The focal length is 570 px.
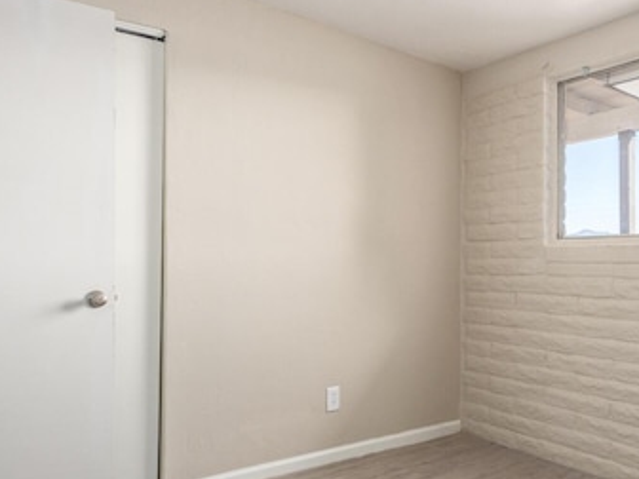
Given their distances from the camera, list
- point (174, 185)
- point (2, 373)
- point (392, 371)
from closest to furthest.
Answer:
point (2, 373)
point (174, 185)
point (392, 371)

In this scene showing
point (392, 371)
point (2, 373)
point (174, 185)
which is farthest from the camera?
point (392, 371)

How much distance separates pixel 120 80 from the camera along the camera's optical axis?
2.65 meters

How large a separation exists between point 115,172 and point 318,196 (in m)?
1.00

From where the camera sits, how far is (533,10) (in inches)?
108

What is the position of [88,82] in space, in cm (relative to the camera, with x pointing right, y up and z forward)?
(-86, 59, 239)

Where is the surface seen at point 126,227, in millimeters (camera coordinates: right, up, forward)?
(-808, 47, 2651)

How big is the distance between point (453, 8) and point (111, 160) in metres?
1.74

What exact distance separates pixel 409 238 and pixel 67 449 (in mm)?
2032

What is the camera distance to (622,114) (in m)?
2.81

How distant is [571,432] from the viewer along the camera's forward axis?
285 cm

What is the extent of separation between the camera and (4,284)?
2230 mm

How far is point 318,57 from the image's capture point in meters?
3.11

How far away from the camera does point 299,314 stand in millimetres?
3028

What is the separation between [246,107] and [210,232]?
2.08ft

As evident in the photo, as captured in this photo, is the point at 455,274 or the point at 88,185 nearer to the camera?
the point at 88,185

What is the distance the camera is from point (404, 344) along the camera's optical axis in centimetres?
340

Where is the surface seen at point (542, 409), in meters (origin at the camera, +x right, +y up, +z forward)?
(1.25, -0.96, 3.02)

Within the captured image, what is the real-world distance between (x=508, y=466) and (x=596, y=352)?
2.54 ft

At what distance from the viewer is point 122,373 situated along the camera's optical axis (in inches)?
103

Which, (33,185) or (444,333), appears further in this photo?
(444,333)

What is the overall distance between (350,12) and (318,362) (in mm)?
1823

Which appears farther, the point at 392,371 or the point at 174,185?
the point at 392,371
